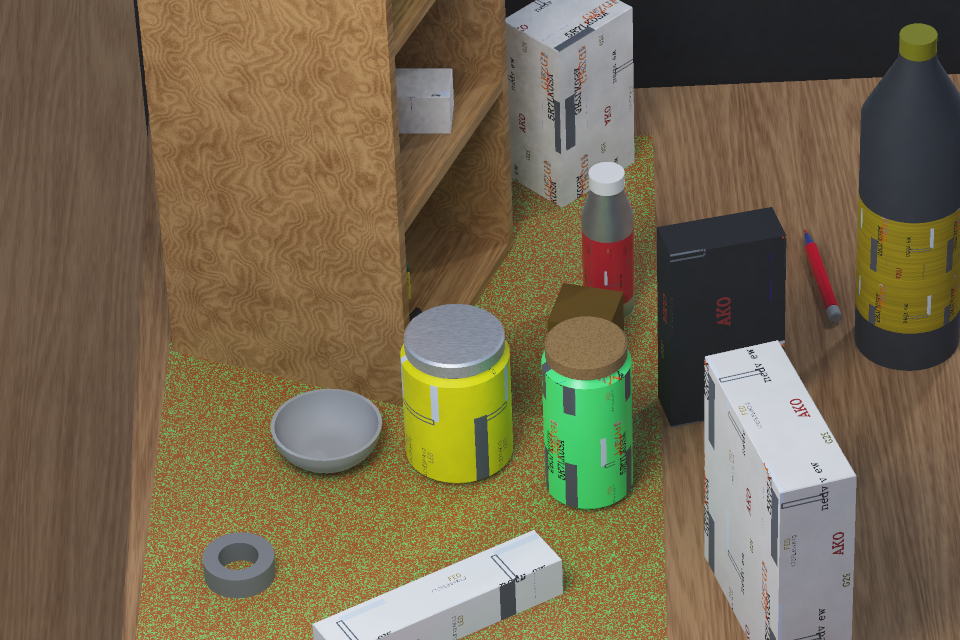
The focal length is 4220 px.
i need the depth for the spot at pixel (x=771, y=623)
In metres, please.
approx. 3.19m
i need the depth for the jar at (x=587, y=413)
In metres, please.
approx. 3.32m
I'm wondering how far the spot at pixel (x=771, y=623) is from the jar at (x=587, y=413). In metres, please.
approx. 0.24m
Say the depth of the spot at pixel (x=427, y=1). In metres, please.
approx. 3.33m
